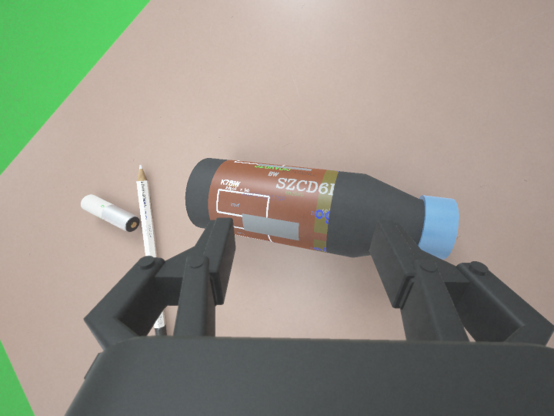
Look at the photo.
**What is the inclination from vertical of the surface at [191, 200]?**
~82°

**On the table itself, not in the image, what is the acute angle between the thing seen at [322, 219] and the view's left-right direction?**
~7°

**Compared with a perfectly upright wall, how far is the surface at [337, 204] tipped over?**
~74°

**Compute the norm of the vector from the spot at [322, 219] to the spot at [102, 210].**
~18.3 centimetres

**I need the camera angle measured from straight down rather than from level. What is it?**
~19°

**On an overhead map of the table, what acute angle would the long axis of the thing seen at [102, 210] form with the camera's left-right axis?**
~20°

